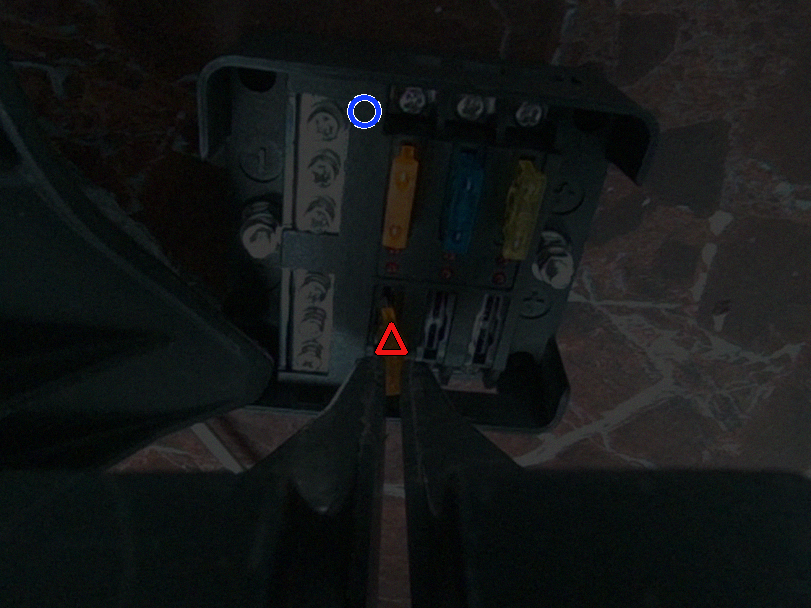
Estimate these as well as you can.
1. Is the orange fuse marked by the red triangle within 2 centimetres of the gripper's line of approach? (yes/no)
yes
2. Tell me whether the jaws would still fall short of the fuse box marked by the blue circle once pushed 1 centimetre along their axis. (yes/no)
yes
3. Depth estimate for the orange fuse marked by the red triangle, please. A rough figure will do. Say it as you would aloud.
fifteen centimetres
